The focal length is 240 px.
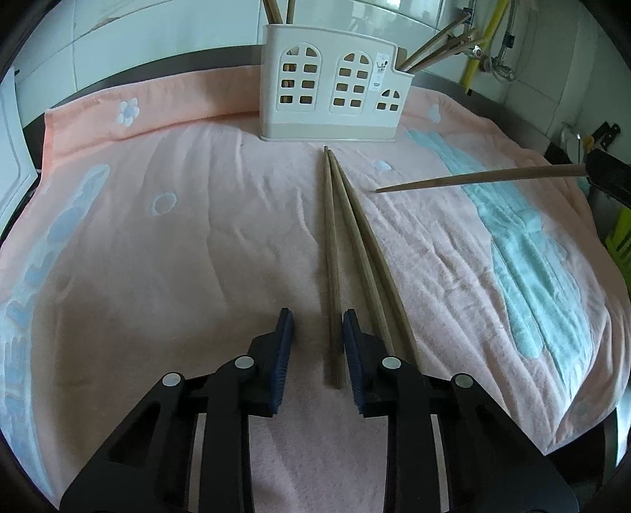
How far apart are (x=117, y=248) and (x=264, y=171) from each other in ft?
0.482

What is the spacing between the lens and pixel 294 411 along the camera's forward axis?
0.316 feet

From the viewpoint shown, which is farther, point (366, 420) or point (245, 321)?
point (245, 321)

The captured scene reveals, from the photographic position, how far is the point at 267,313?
0.419 feet

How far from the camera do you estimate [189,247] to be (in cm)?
14.8

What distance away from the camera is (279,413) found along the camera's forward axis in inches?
3.73

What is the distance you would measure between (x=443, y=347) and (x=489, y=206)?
0.210 m

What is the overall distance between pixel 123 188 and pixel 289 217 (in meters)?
0.181

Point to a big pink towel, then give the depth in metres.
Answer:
(197,257), 0.144 metres

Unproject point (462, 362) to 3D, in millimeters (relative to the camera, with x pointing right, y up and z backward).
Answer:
(88, -65, -118)

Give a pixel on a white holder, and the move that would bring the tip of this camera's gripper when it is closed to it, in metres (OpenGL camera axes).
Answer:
[333, 89], offset (0.018, 0.221, -0.097)

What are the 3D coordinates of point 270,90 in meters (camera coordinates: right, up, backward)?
(-0.051, 0.177, -0.215)

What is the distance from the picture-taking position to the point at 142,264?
5.24 inches

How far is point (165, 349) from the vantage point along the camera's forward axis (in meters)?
0.104

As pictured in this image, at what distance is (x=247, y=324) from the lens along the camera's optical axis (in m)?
0.122

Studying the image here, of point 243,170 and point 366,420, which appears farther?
point 243,170

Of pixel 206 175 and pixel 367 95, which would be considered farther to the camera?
pixel 367 95

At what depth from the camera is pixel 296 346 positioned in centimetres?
11.8

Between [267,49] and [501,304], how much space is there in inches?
12.55
